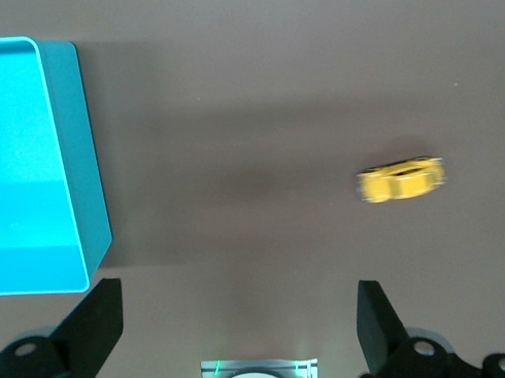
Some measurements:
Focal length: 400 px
* **the yellow beetle car at pixel (402, 180) to the blue tray at pixel (7, 174) straight line:** 0.557 metres
* **width (the yellow beetle car):** 0.048 metres
* **approx. length of the yellow beetle car:** 0.120 metres
